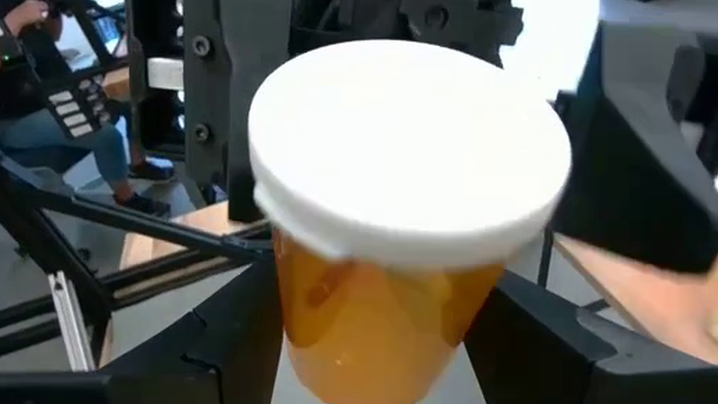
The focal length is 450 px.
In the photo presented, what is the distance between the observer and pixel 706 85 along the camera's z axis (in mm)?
118

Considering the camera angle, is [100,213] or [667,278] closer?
[667,278]

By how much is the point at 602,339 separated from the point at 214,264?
2.152 feet

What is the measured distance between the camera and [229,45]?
11.2cm

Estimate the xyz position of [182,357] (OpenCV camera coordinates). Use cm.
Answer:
(-2.4, 2.1, 6.0)

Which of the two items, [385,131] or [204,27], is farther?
[204,27]

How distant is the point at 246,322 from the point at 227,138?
65 millimetres

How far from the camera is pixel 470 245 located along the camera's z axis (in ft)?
0.167

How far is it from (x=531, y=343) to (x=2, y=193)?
24.07 inches

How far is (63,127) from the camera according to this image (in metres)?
1.673

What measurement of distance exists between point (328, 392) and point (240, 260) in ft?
1.917

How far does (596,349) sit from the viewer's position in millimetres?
66

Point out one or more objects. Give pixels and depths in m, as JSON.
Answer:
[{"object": "orange medicine bottle", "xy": [389, 301], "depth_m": 0.061}]

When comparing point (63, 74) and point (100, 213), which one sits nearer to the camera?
point (100, 213)

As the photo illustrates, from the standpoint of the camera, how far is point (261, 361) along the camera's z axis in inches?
3.07

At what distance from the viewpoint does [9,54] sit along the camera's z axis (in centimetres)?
150.0

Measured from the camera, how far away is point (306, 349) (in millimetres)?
82

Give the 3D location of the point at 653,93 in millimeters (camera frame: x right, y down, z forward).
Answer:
(67, -25, 107)
